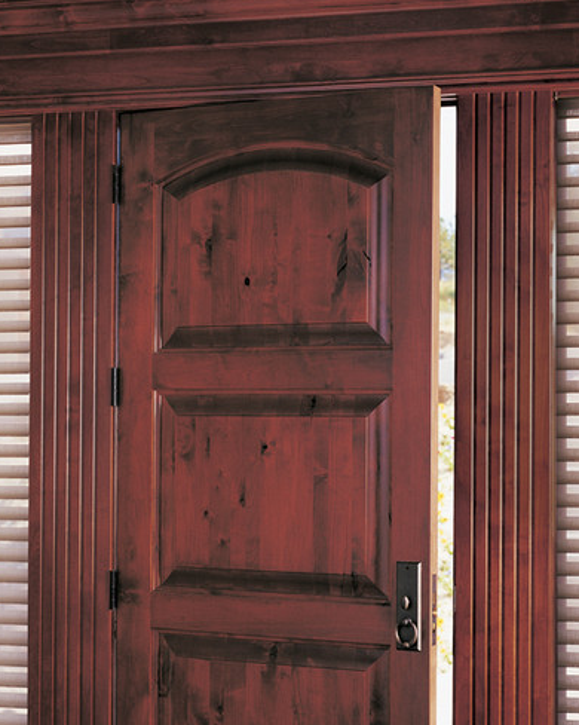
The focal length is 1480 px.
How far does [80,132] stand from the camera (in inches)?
175

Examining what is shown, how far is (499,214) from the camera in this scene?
4178 millimetres

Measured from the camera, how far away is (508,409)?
416 centimetres

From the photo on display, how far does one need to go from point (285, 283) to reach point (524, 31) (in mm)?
965

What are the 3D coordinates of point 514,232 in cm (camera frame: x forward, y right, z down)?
(417, 63, -36)

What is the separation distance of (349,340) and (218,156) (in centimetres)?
67

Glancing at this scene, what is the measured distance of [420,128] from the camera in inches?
163

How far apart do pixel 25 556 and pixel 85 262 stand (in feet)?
3.00

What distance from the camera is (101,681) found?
14.3 feet

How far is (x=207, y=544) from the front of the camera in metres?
4.29

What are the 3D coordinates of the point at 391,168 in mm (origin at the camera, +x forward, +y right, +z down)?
(4144, 283, -541)

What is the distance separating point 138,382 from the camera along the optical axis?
4365mm

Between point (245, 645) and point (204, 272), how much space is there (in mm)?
1082

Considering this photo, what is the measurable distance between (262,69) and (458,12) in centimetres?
58

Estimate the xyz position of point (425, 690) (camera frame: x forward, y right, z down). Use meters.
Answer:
(4.07, 0.37, 0.90)

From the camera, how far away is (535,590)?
13.5 feet

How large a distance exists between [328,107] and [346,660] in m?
1.56

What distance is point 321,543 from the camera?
417 cm
